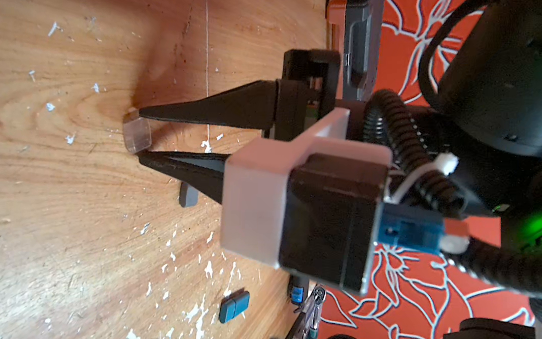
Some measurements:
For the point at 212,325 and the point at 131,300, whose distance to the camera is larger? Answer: That's the point at 212,325.
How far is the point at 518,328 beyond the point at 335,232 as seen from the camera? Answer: 0.276 m farther.
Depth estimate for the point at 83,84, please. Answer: Depth: 0.150 m.
